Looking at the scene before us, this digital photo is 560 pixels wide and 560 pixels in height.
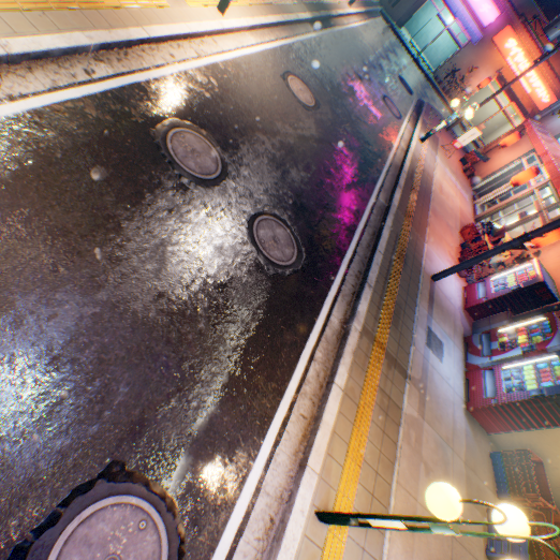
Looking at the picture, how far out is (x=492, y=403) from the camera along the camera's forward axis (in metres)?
7.55

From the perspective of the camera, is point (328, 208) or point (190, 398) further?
point (328, 208)

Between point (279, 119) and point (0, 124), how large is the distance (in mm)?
6028

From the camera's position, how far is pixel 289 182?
7546mm

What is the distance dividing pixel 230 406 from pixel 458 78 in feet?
106

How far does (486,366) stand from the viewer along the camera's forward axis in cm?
856

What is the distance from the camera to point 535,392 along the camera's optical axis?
7.08m

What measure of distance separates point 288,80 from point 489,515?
11251 millimetres

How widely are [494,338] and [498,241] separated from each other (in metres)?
4.26

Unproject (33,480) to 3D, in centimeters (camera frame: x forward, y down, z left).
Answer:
(280, 170, 210)

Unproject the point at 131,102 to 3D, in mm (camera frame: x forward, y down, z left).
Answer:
(5430, -2844, 2394)

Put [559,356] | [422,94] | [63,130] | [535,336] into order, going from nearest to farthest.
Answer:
[63,130] < [559,356] < [535,336] < [422,94]

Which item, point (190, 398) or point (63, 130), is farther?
point (63, 130)

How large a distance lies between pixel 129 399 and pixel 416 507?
15.9ft

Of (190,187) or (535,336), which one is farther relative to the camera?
(535,336)

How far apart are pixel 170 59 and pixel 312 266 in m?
4.85

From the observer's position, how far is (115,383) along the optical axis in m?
3.54

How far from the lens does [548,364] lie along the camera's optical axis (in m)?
7.69

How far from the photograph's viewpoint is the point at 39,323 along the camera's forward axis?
3.30 meters

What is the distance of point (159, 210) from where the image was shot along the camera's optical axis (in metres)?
4.88

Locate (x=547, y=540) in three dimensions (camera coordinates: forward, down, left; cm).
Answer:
(716, 527, -540)

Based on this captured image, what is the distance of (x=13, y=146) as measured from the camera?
12.7 feet

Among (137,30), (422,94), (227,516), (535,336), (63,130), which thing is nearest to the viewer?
(227,516)
